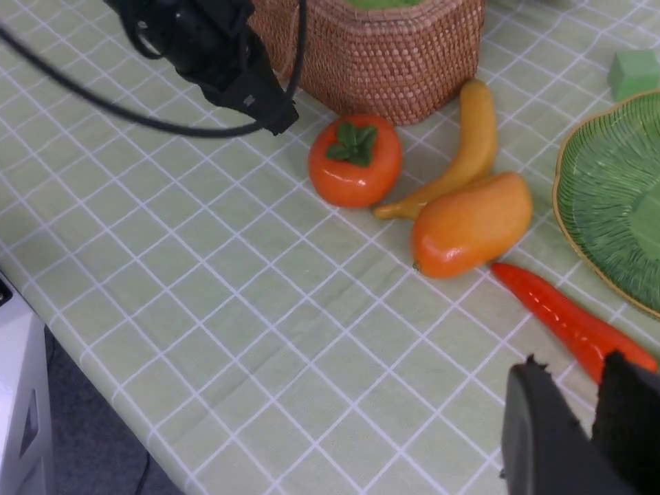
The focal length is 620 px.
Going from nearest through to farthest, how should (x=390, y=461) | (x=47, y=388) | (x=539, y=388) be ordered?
(x=539, y=388)
(x=390, y=461)
(x=47, y=388)

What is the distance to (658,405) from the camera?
0.302ft

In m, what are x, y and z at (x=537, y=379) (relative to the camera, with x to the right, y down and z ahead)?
(0.034, 0.022, 0.101)

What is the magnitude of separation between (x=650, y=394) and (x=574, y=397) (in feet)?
1.317

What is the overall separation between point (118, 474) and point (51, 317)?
0.899m

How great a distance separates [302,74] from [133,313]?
0.295 m

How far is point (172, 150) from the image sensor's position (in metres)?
0.646

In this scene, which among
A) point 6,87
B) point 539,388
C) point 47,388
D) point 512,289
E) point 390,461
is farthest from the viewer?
point 6,87

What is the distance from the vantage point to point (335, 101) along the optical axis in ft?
2.059

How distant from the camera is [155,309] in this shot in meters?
0.540

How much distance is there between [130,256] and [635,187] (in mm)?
462

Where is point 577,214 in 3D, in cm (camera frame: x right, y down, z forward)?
(21.3, -2.8, 53.9)

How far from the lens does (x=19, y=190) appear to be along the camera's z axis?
63.4 centimetres

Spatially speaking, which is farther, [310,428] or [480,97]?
[480,97]

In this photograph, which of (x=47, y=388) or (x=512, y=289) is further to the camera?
(x=47, y=388)

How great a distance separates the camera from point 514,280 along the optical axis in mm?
508

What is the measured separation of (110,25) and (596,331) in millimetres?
656

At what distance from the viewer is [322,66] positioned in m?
0.597

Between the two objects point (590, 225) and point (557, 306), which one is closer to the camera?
point (557, 306)

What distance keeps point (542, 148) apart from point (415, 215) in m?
0.152

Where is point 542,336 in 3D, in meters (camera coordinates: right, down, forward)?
(0.168, 0.070, 0.493)

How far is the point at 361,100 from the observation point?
59.8 cm

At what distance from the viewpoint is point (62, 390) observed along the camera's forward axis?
141.0 centimetres
